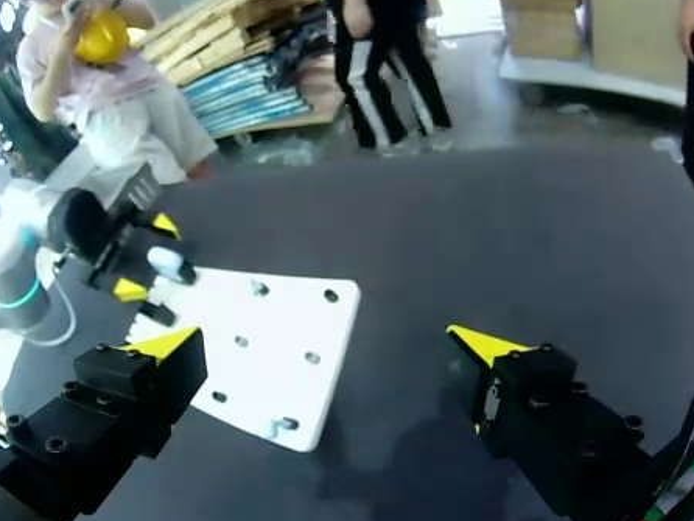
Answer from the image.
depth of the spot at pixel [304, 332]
approx. 11.5 inches
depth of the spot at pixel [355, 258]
approx. 12.9 inches
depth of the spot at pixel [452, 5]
approx. 88.4 inches
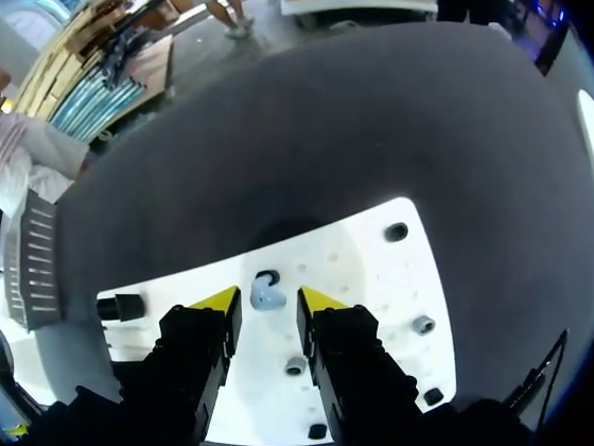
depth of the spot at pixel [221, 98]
approx. 7.1 inches
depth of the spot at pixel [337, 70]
approx. 6.4 inches
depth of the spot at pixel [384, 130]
approx. 5.8 inches
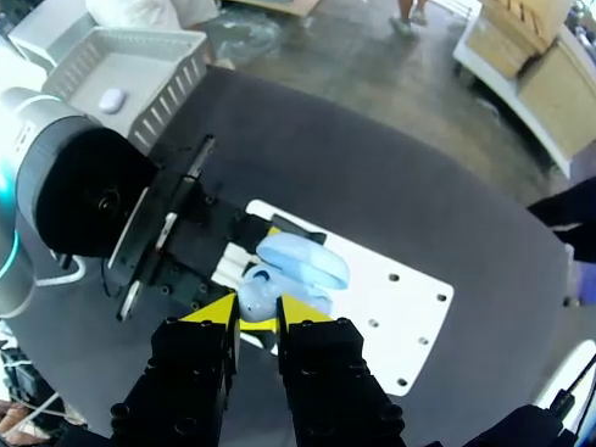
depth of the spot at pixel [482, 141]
approx. 43.8 inches
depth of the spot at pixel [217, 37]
approx. 48.7 inches
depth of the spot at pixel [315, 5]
approx. 46.6 inches
